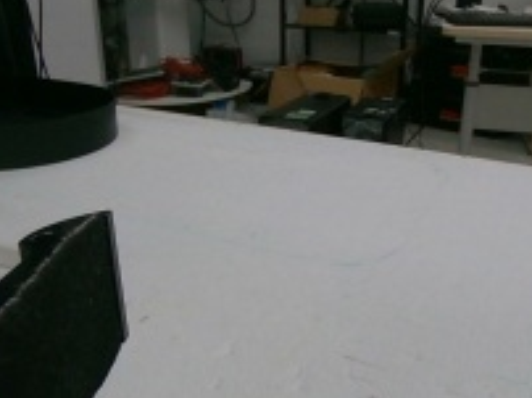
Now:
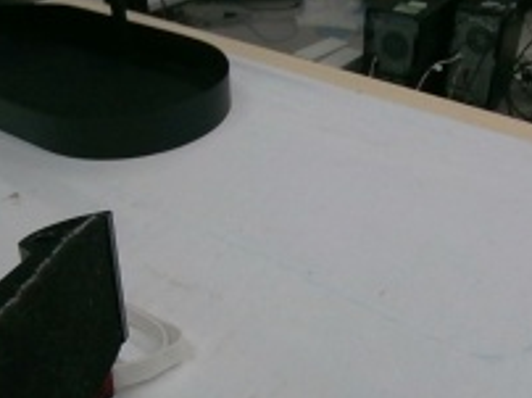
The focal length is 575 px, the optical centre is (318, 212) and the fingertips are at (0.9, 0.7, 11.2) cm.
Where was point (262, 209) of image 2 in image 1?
[144, 194]
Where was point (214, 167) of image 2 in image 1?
[100, 171]
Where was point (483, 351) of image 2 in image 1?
[343, 261]
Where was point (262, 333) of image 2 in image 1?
[138, 264]
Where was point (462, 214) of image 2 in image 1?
[327, 187]
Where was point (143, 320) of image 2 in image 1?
[12, 253]
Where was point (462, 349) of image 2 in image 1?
[324, 261]
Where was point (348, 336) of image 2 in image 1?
[221, 260]
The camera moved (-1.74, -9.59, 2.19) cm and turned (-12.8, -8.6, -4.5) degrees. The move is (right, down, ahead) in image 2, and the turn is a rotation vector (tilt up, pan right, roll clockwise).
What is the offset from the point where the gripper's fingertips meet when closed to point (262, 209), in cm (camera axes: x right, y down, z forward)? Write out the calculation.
In image 1: (144, 194)
Lens distortion: small
Without the rotation = (144, 194) rotated by (12.8, 8.6, 4.5) degrees = (238, 55)
Parallax in y = 55 - 209 = -154 px
Pixels from centre = 55 - 212 = -157 px
Depth = (focal length · move down - pixels from centre · move ahead) / parallax = (575 · (-9.59) - (-157) · 2.19) / (-154) = (-5514.25 - (-343.83)) / (-154) = -5170.42 / (-154) = 33.6 cm
Right of the camera = (x - centre x) · depth / focal length = (262 - 318) · 33.6 / 575 = -3.3 cm
Down from the camera = (y - centre y) · depth / focal length = (209 - 212) · 33.6 / 575 = -0.2 cm
From the fingertips = (right, down, depth) - fingertips = (-3.3, -0.2, 33.6) - (0.9, 0.7, 11.2) = (-4.2, -0.9, 22.4) cm
Between the fingers? no
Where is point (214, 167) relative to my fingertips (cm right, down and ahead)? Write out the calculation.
In image 1: (100, 171)
Lens distortion: small
Without the rotation = (100, 171) rotated by (12.8, 8.6, 4.5) degrees = (196, 28)
Parallax in y = 28 - 167 = -139 px
Pixels from centre = 28 - 212 = -184 px
Depth = (focal length · move down - pixels from centre · move ahead) / parallax = (575 · (-9.59) - (-184) · 2.19) / (-139) = (-5514.25 - (-402.96)) / (-139) = -5111.29 / (-139) = 36.8 cm
Right of the camera = (x - centre x) · depth / focal length = (214 - 318) · 36.8 / 575 = -6.7 cm
Down from the camera = (y - centre y) · depth / focal length = (167 - 212) · 36.8 / 575 = -2.9 cm
From the fingertips = (right, down, depth) - fingertips = (-6.7, -2.9, 36.8) - (0.9, 0.7, 11.2) = (-7.6, -3.6, 25.6) cm
Between the fingers? no
